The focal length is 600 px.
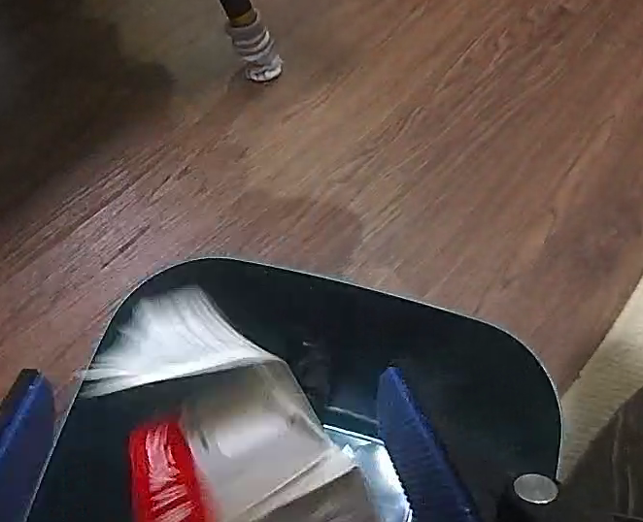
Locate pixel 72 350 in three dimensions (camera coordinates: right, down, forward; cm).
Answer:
(-24.9, 9.5, 56.3)

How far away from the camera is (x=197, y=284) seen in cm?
30.1

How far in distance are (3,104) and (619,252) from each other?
785 millimetres

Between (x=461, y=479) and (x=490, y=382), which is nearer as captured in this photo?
(x=461, y=479)

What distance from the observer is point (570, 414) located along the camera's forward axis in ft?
1.741

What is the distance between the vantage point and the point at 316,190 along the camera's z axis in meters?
0.634

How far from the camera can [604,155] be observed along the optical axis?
25.52 inches

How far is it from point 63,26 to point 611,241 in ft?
2.536

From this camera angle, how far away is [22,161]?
65.7 centimetres

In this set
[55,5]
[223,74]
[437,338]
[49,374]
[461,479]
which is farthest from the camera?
[55,5]

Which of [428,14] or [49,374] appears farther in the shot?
[428,14]

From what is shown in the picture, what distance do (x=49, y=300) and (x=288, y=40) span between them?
0.435 metres

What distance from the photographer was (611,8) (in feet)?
2.475

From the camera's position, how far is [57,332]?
571 mm

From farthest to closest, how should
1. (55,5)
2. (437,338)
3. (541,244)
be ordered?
(55,5) > (541,244) > (437,338)

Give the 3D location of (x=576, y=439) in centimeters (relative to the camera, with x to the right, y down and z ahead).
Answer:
(25.0, 17.1, 52.0)

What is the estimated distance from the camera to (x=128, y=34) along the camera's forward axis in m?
0.740

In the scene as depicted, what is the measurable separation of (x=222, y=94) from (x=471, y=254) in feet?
1.134

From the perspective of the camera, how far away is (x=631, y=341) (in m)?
0.557

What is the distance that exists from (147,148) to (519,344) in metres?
0.522

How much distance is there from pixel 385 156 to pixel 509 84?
0.198 meters

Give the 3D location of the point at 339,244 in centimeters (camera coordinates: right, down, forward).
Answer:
(1.8, -1.6, 60.9)

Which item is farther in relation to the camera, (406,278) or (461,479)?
(406,278)
